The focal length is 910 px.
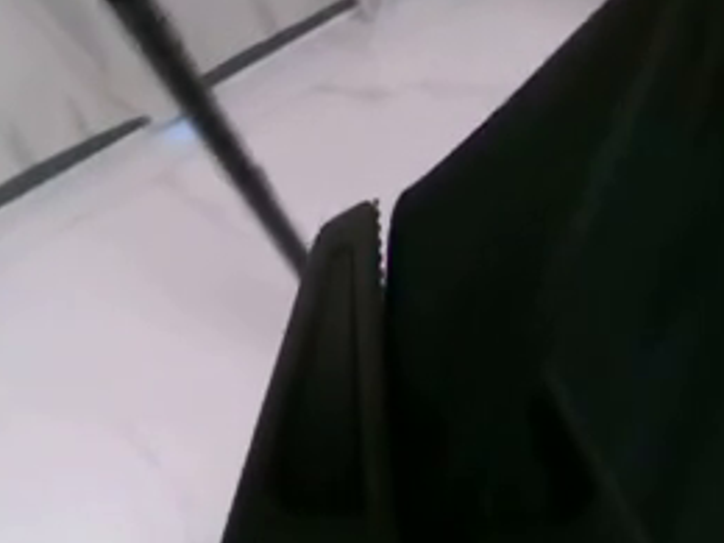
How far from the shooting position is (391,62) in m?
1.493

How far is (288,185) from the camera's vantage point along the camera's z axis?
1.424 meters

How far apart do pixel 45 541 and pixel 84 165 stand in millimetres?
645

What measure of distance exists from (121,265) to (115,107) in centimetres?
28.9

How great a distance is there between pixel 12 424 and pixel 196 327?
1.024 ft

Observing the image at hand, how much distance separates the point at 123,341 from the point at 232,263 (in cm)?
20.1

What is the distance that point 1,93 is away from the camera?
4.743ft

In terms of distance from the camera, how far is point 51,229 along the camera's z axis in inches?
58.81

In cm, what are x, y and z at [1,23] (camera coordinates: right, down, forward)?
(-55.1, -38.0, 135.3)

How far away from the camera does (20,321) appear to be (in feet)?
4.649

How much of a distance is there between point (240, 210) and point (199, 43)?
0.316 metres

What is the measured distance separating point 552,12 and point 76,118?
0.808m

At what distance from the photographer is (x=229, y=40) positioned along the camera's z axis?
5.031 feet

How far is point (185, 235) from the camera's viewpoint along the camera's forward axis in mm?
1423

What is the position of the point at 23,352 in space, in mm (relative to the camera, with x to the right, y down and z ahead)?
(-526, 126, 1387)

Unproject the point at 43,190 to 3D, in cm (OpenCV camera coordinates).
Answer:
(-55.2, -14.0, 154.2)

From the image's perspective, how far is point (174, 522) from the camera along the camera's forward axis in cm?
118.8

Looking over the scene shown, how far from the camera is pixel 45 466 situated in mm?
1278
